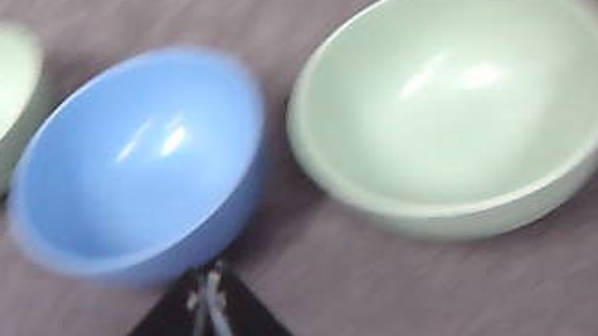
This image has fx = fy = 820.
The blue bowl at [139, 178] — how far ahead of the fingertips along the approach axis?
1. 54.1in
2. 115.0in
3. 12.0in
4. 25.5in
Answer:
3
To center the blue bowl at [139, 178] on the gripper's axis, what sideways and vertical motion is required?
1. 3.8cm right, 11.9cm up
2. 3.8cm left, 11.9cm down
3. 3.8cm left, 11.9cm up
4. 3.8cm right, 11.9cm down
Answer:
2
